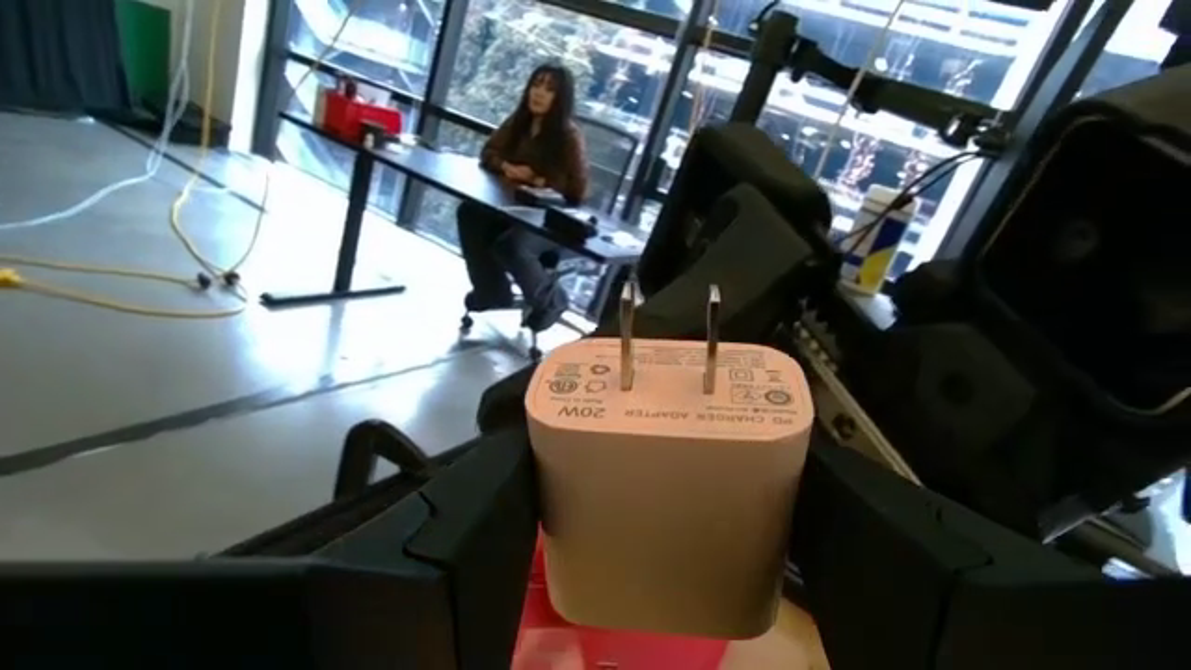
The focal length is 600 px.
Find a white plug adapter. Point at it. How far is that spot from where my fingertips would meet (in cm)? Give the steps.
Where the fingertips would meet: pixel (657, 446), depth ~ 11.0 cm
White plug adapter: pixel (672, 421), depth ~ 8.3 cm
Ahead = object depth - fingertip depth = 8.3 - 11.0 = -2.7 cm
Right of the fingertips ~ 0.0 cm
Down from the fingertips ~ -0.8 cm
Distance = sqrt(ahead**2 + right**2 + down**2) = sqrt((-2.7)**2 + 0.0**2 + (-0.8)**2) = 2.8 cm
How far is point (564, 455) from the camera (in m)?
0.09
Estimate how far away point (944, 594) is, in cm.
6.1
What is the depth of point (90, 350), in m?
1.85
